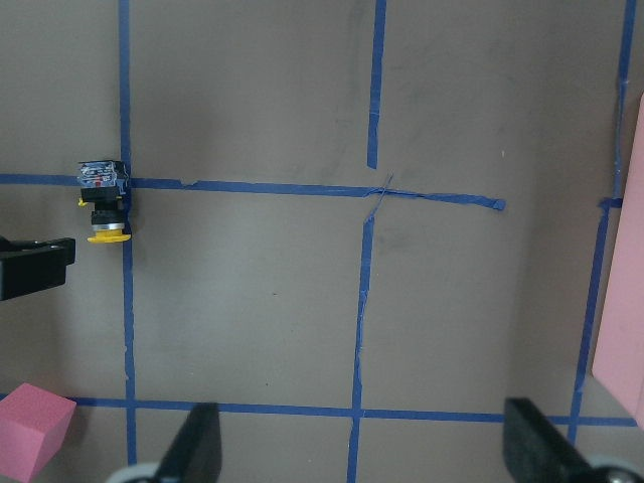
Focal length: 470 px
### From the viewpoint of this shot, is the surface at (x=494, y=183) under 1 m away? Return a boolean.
true

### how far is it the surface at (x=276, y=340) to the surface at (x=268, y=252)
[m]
0.095

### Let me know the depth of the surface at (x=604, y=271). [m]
0.481

